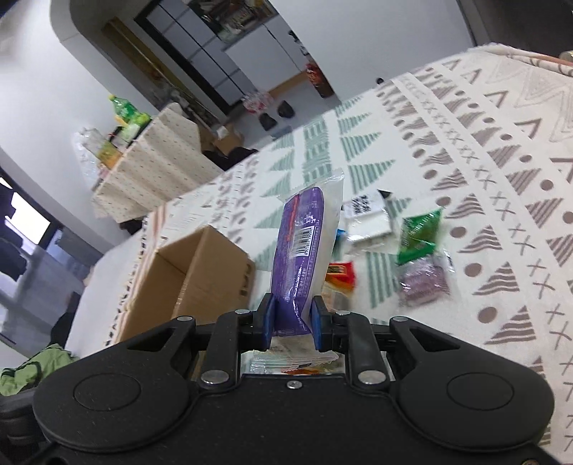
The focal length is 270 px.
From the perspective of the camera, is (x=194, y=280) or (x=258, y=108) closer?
(x=194, y=280)

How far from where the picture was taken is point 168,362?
6.0 centimetres

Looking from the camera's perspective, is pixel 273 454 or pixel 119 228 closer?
pixel 273 454

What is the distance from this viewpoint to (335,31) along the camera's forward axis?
42.18 inches

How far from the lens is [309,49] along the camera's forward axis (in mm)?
1168

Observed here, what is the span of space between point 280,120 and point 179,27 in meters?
1.998

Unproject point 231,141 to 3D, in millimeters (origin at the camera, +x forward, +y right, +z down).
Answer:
(2048, -505, -760)

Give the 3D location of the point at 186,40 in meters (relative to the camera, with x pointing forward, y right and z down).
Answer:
(2.378, -1.293, -2.334)

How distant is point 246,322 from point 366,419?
0.063 meters

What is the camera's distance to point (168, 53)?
8.118 feet

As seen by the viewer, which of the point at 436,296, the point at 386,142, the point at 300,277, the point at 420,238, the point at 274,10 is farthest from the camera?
the point at 274,10

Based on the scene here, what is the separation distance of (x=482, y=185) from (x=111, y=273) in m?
1.185

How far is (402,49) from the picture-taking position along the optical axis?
109.9cm

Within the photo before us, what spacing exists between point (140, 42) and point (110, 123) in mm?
1919

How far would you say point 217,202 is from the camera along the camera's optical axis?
644mm

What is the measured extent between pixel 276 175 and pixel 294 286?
1.371 feet

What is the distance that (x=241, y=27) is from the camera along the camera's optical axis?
2.053 m

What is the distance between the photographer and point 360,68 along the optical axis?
122.8 cm

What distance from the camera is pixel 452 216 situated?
9.64 inches

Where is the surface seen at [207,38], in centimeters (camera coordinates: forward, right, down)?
(238.6, -100.7, -230.1)

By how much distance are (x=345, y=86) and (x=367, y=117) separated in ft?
3.585

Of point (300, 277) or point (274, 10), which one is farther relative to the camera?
point (274, 10)

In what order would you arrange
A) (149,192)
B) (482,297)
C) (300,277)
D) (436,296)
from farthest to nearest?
(149,192)
(436,296)
(482,297)
(300,277)
